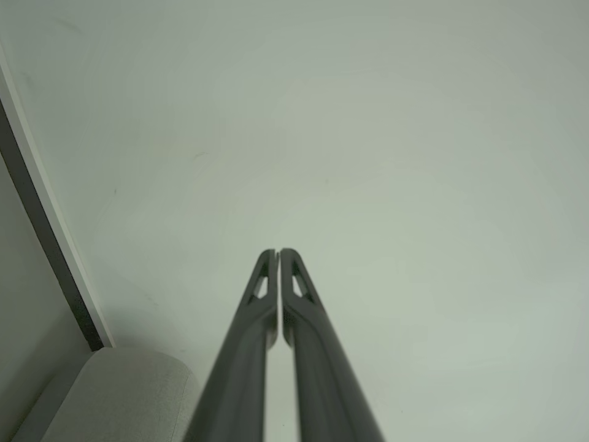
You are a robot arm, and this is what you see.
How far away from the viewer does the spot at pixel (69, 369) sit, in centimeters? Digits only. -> 59.8
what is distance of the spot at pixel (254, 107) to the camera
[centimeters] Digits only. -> 52.1
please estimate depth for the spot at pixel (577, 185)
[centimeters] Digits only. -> 62.5
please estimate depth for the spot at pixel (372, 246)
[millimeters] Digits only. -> 678
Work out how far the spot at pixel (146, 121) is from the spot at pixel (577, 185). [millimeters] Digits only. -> 848
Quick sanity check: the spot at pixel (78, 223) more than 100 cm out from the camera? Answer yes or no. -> no
